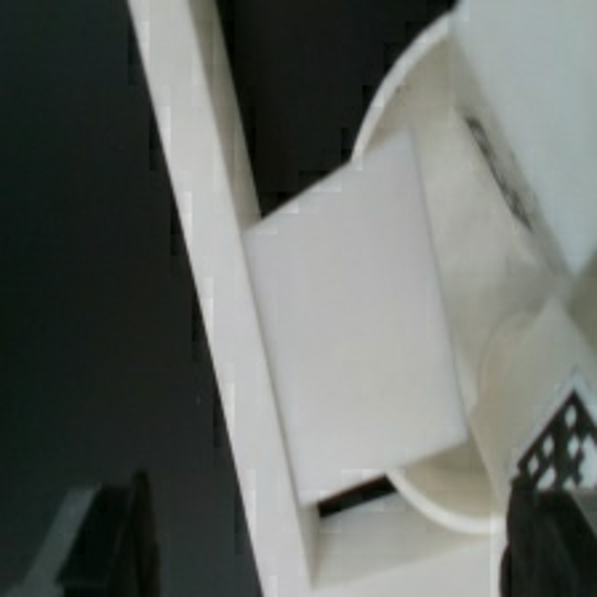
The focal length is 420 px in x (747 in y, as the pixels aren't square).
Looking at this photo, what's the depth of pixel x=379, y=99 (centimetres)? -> roughly 13.8 cm
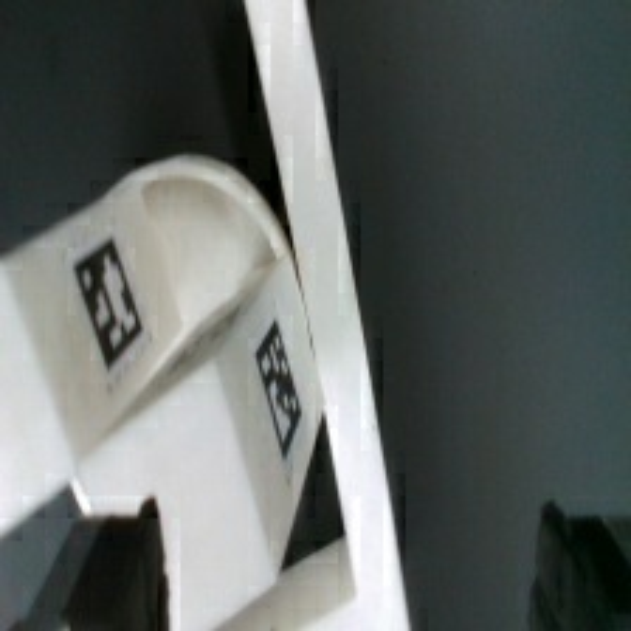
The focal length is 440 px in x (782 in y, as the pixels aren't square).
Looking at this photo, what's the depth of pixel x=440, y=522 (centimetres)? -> roughly 22.9 cm
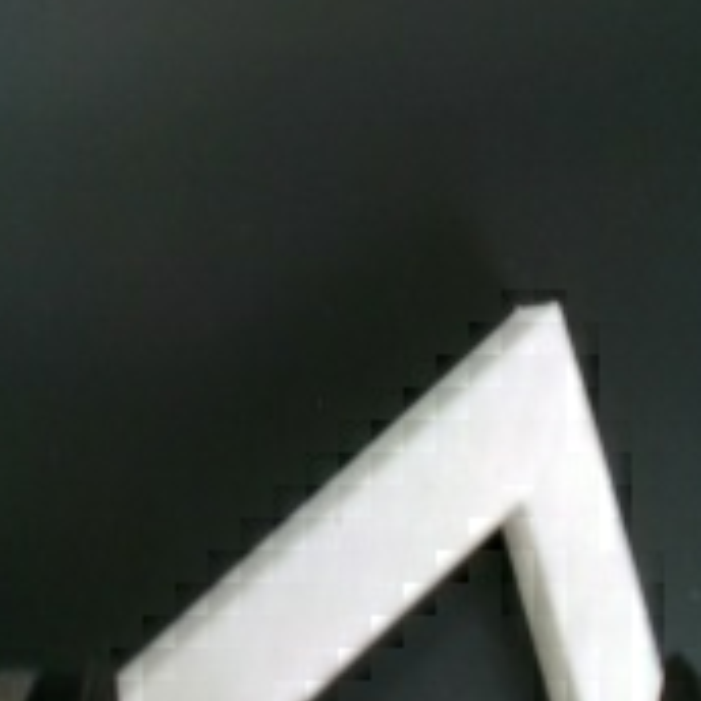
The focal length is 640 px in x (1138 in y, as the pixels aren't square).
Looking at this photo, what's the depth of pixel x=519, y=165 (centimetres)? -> roughly 18.9 cm
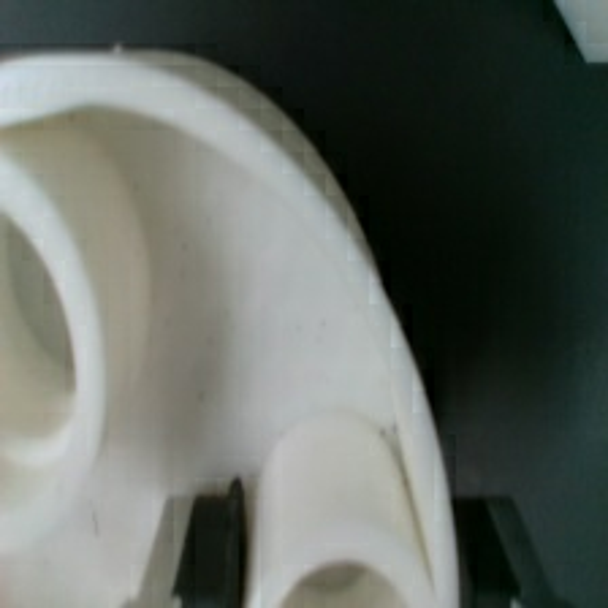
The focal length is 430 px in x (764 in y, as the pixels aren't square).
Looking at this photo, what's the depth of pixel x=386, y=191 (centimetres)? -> roughly 8.5 cm
